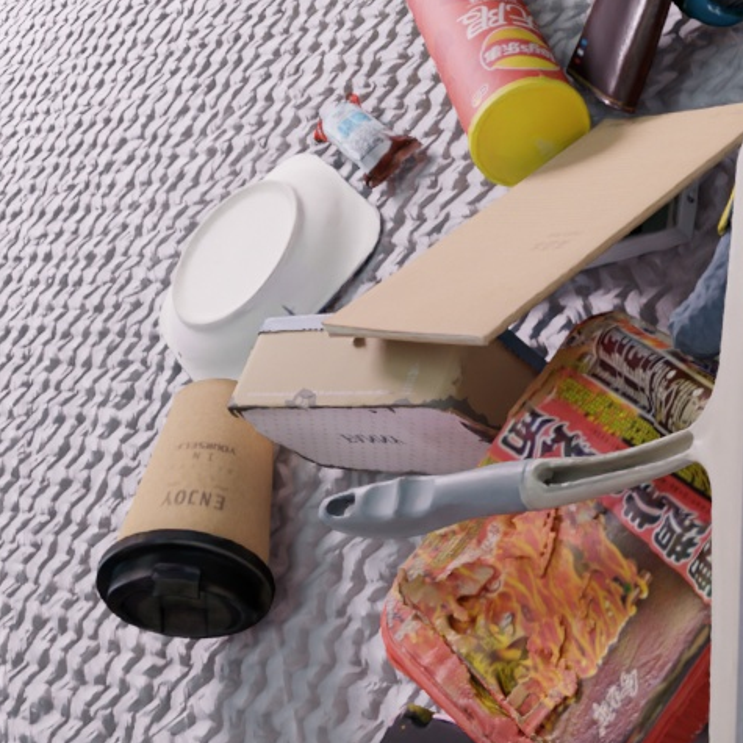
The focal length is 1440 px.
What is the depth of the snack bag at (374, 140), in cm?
94.8
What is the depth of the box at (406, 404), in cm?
74.4
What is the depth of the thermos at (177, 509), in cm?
79.3
